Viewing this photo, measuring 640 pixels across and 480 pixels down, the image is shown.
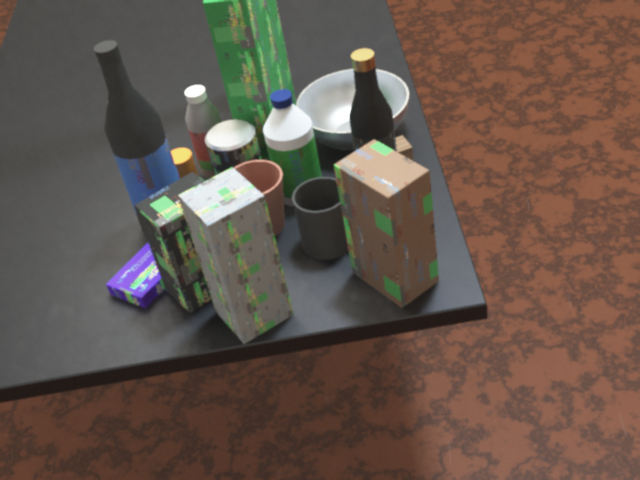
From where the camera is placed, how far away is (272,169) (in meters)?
1.263

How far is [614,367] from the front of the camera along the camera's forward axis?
185.8 centimetres

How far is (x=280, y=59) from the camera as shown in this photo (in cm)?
140.5

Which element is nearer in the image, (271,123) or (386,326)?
(386,326)

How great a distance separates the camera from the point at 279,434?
6.098 ft

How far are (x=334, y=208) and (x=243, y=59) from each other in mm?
258

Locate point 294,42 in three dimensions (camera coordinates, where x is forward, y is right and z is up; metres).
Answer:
(1.680, -0.048, 0.371)

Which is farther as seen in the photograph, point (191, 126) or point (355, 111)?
point (191, 126)

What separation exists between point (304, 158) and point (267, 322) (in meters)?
0.260

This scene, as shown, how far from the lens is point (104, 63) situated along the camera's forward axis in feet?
3.727

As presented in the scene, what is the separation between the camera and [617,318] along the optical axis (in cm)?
195.3

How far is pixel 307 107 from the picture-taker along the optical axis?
1435mm

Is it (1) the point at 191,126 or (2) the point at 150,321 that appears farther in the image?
(1) the point at 191,126

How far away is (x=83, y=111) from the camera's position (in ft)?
5.279

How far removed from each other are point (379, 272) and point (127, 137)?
1.239 feet

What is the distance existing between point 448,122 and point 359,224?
1.544 metres

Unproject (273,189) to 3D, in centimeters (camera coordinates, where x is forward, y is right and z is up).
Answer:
(121.5, -6.3, 6.9)
